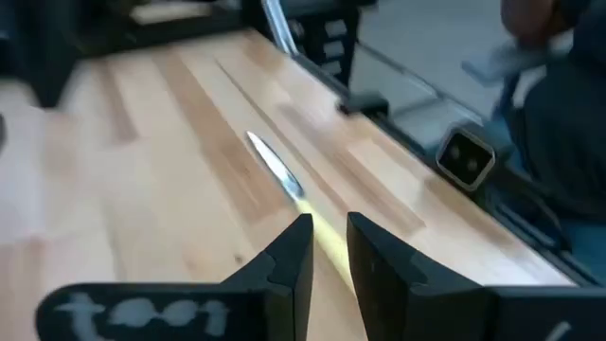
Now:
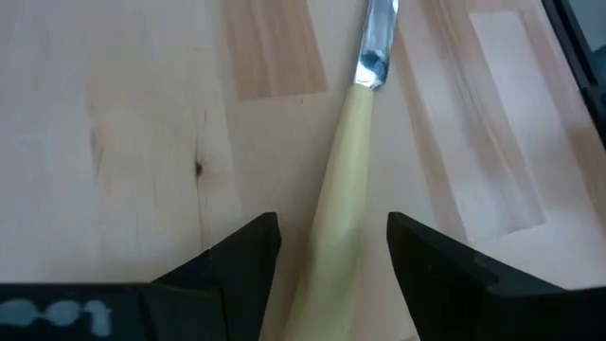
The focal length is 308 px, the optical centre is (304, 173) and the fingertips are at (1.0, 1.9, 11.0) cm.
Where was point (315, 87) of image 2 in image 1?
[282, 209]
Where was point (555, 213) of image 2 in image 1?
[430, 220]
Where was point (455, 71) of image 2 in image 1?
[352, 178]
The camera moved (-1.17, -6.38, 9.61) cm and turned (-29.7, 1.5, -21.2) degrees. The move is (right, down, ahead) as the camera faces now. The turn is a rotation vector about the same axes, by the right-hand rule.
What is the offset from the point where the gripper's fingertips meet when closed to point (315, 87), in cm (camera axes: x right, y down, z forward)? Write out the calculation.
Same point in image 1: (282, 209)
Lens distortion: small
With the camera's turn undone = (282, 209) rotated by (29.7, -1.5, 21.2) degrees = (291, 32)
Parallax in y = 32 - 87 = -55 px
Pixels from centre = 32 - 173 = -141 px
Depth = (focal length · move down - pixels from centre · move ahead) / parallax = (308 · (-6.38) - (-141) · 9.61) / (-55) = (-1965.04 - (-1355.01)) / (-55) = -610.03 / (-55) = 11.1 cm
Right of the camera = (x - centre x) · depth / focal length = (315 - 304) · 11.1 / 308 = 0.4 cm
Down from the camera = (y - centre y) · depth / focal length = (87 - 173) · 11.1 / 308 = -3.1 cm
From the fingertips = (right, down, depth) - fingertips = (0.4, -3.1, 11.1) - (1.0, 1.9, 11.0) = (-0.6, -5.0, 0.1) cm
Would the fingertips close on that exact spot? no
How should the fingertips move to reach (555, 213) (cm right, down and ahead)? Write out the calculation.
Same point in image 1: (430, 220)
Lens distortion: small
With the camera's turn undone = (430, 220) rotated by (29.7, -1.5, 21.2) degrees = (427, 102)
Parallax in x = 427 - 555 = -128 px
Pixels from centre = 427 - 304 = 123 px
Depth = (focal length · move right - pixels from centre · move ahead) / parallax = (308 · (-1.17) - 123 · 9.61) / (-128) = (-360.36 - 1182.03) / (-128) = -1542.39 / (-128) = 12.0 cm
Right of the camera = (x - centre x) · depth / focal length = (555 - 304) · 12.0 / 308 = 9.8 cm
Down from the camera = (y - centre y) · depth / focal length = (213 - 173) · 12.0 / 308 = 1.6 cm
From the fingertips = (right, down, depth) - fingertips = (9.8, 1.6, 12.0) - (1.0, 1.9, 11.0) = (8.8, -0.3, 1.0) cm
Would the fingertips close on that exact spot? no
